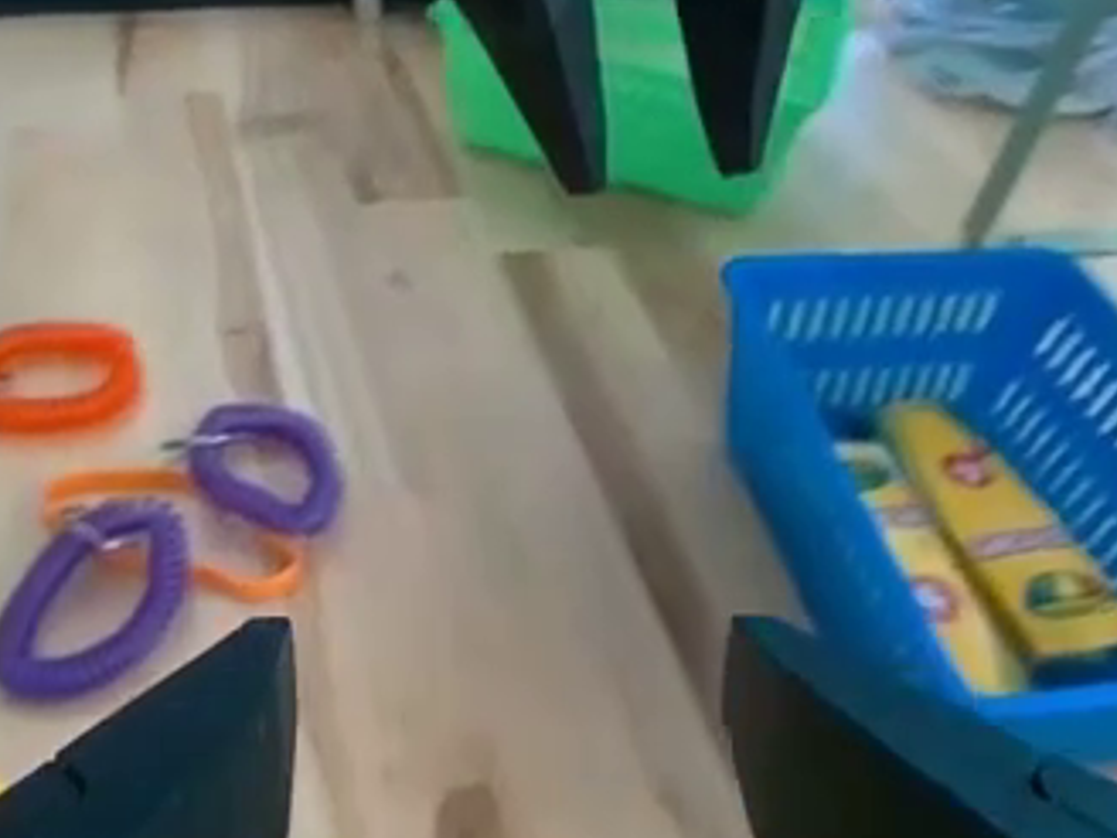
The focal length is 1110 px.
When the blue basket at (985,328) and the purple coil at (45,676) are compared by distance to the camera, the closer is the purple coil.
